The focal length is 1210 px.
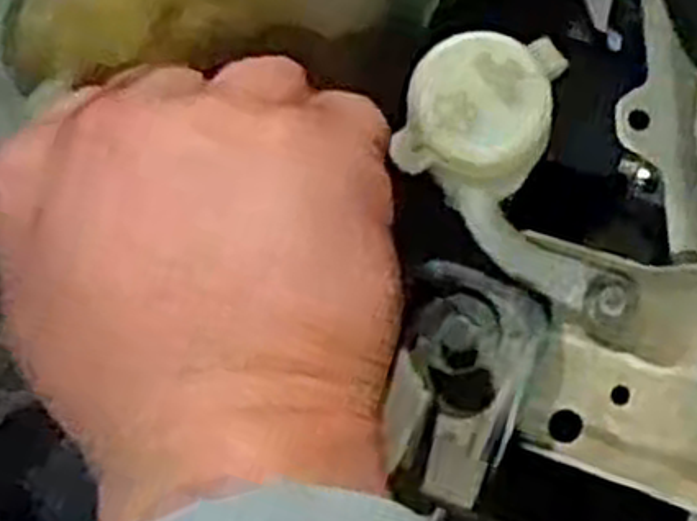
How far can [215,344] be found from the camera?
0.260 meters

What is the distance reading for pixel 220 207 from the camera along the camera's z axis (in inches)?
10.49

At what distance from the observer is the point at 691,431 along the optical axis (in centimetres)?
35.9

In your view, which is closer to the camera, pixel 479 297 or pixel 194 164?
pixel 194 164

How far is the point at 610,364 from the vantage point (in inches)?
14.41

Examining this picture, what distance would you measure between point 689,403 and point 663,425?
0.034 feet

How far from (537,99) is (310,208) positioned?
97 millimetres

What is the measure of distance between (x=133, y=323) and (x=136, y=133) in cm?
4.2

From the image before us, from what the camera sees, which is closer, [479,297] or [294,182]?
[294,182]

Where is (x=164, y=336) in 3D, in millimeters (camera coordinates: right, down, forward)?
(-38, 16, 262)

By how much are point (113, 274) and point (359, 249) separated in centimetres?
5.2

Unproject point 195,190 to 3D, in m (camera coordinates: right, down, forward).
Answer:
(-0.033, -0.015, 0.267)

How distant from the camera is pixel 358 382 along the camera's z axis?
265 mm

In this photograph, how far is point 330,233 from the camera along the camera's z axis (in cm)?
26.7

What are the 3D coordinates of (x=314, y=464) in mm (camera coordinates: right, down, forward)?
(-7, 42, 257)

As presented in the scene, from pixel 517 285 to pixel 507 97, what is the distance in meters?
0.062

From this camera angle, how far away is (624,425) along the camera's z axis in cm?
36.4

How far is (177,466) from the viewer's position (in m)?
0.252

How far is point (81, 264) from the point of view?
0.885 ft
